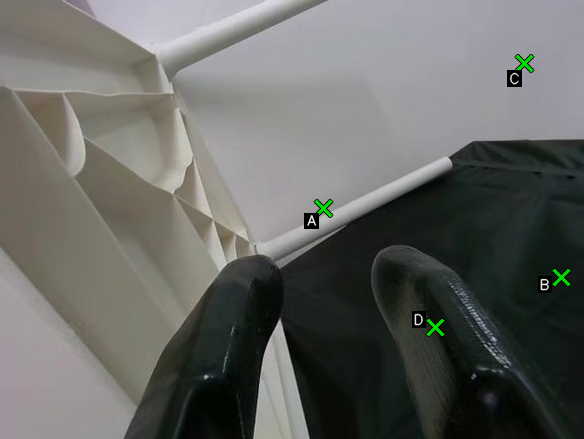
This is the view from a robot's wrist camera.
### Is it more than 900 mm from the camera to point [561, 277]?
no

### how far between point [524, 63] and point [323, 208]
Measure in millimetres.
roughly 557 mm

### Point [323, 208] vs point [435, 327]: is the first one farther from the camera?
yes

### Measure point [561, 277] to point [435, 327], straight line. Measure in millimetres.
Best guess: 380 mm.

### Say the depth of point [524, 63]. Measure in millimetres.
It's roughly 813 mm from the lens.

